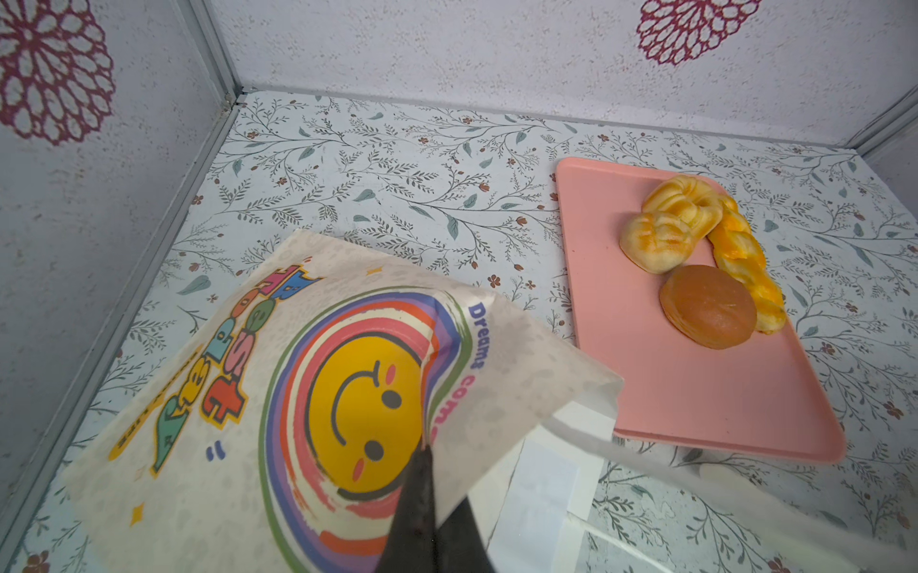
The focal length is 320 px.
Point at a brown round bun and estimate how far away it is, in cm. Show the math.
Location: (709, 307)
Endpoints: (688, 336), (730, 276)
Apparent size = √((730 - 688)² + (336 - 276)²) = 73 px
Actual size ≈ 8.3 cm
Distance = focal length · actual size / apparent size = 320 · 8.3 / 73 = 36.4 cm
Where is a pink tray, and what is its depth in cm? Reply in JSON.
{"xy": [741, 398], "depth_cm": 35.0}
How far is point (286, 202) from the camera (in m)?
0.43
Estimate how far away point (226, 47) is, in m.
0.53
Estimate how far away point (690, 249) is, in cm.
40.2
